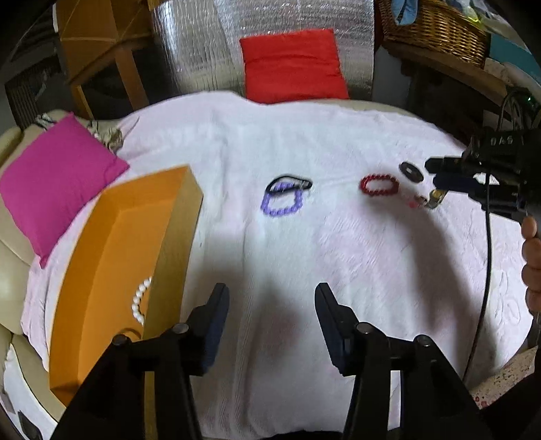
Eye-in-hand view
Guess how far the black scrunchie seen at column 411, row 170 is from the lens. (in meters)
About 0.317 meters.
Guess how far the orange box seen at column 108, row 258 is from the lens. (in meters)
About 0.278 meters.
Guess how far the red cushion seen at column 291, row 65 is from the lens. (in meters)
About 0.677 meters.
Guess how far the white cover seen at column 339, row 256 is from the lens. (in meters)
About 0.231 meters.
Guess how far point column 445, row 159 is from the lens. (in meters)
About 0.146 meters.
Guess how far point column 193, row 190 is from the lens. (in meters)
About 0.293 meters.
